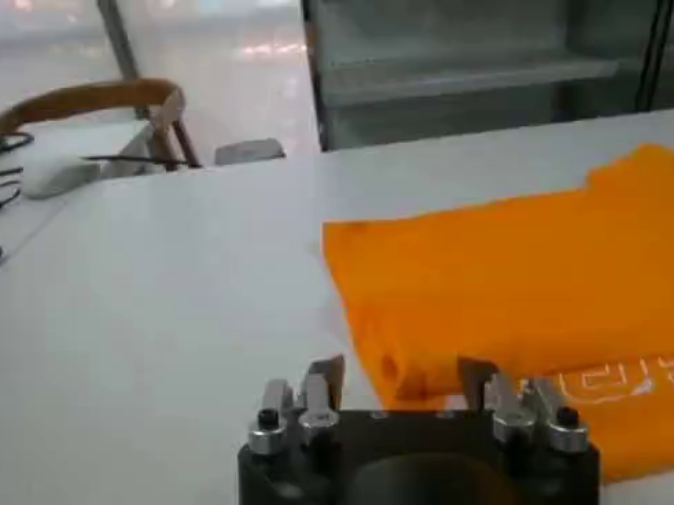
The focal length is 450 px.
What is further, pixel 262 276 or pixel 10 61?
pixel 10 61

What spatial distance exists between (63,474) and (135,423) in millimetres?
42

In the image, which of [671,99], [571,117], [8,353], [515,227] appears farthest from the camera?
[571,117]

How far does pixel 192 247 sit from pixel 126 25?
162.6cm

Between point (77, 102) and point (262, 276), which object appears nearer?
point (262, 276)

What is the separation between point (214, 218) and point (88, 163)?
300 mm

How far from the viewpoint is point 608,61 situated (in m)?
1.32

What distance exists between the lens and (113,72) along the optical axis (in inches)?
71.42

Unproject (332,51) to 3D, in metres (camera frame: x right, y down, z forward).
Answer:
(-0.011, -0.701, 1.589)

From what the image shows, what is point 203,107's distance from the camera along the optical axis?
187.6 cm

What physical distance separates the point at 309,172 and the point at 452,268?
30.4 cm

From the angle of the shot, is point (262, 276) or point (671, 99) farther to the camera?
point (671, 99)

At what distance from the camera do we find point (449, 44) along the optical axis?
1.58m

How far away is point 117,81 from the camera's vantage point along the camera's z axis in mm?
1671

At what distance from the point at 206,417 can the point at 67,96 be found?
67.18 inches

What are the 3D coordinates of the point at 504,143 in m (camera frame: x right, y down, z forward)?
(0.240, -0.156, 0.629)

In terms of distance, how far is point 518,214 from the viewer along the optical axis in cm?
43.8

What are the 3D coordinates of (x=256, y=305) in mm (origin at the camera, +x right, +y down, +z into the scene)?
(-65, 43, 378)

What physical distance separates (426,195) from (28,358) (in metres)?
0.40

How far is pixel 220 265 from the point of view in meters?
0.44

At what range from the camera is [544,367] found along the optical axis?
0.27 meters

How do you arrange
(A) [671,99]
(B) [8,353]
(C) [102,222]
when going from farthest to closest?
(A) [671,99], (C) [102,222], (B) [8,353]

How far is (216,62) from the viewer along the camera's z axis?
1791mm
